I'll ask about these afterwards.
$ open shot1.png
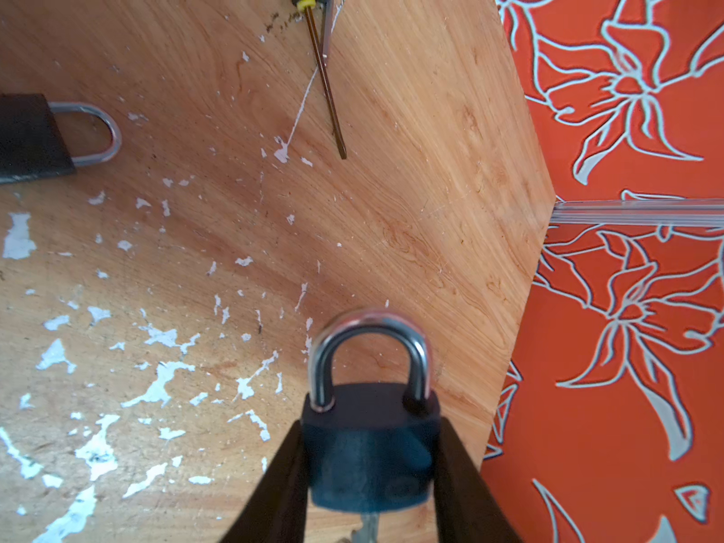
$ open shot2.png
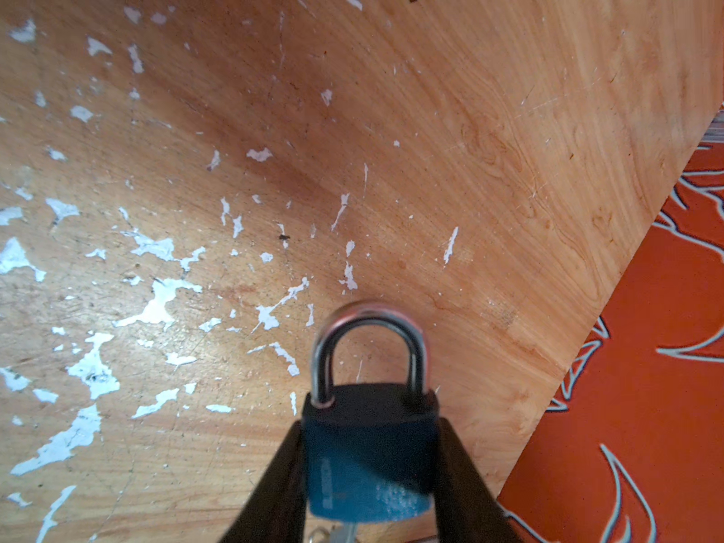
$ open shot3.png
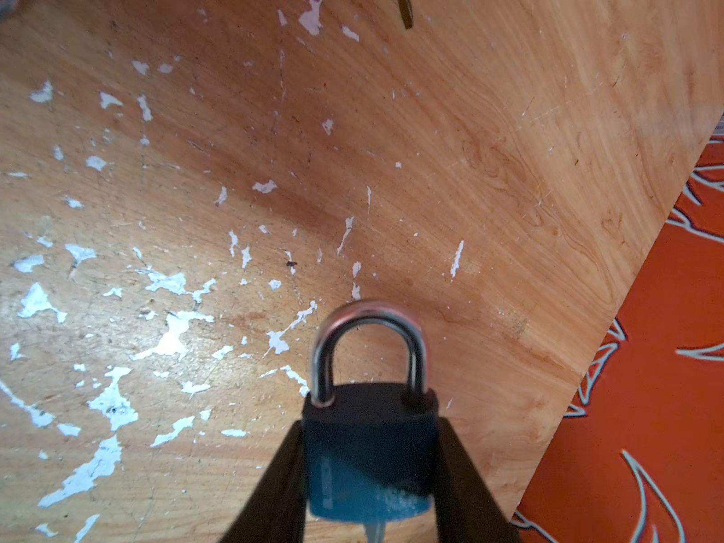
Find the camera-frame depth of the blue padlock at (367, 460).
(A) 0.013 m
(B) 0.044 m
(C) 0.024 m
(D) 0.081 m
D
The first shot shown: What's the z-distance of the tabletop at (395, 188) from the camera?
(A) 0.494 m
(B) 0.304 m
B
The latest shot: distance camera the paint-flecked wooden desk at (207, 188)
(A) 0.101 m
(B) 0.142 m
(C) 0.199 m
B
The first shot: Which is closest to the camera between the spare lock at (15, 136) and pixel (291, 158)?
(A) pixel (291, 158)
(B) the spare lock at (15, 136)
B
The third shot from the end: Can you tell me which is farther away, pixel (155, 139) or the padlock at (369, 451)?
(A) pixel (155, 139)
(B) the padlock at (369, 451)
A
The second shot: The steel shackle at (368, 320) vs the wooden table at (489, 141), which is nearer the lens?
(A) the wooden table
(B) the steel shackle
B
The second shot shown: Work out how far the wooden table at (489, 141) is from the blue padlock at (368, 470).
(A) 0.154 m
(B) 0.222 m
B
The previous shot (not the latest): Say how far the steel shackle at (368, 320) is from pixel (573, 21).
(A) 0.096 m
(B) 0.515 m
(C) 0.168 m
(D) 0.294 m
D
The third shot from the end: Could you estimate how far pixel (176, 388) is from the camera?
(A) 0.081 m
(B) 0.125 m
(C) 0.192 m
C
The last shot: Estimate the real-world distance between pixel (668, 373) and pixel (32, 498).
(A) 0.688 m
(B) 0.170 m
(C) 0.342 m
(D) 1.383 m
A
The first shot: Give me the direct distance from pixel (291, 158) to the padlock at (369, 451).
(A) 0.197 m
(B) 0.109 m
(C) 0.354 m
A
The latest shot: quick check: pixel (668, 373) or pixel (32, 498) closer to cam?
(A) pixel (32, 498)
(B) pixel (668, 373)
A
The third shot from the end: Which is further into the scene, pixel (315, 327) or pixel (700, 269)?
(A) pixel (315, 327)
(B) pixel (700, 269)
B
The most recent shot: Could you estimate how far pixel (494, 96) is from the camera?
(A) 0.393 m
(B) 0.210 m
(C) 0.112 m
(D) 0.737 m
B
